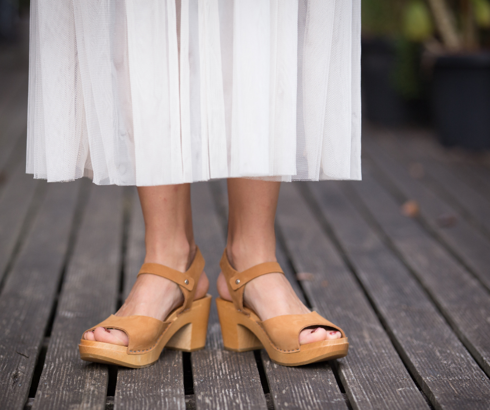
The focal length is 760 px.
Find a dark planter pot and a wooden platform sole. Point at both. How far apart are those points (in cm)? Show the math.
Dark planter pot: at (380, 84), depth: about 284.9 cm
Wooden platform sole: at (258, 339), depth: about 109.9 cm
Offset in the image plane: about 80.8 cm
Depth offset = 284.9 - 109.9 = 175.0 cm
Total distance = sqrt(offset in the image plane^2 + depth offset^2) = sqrt(80.8^2 + 175.0^2) = 192.8 cm
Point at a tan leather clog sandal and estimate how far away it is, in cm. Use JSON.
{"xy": [271, 328], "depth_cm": 103.6}
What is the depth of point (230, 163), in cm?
97.9
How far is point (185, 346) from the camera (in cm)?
108.9
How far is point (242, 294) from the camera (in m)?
1.079
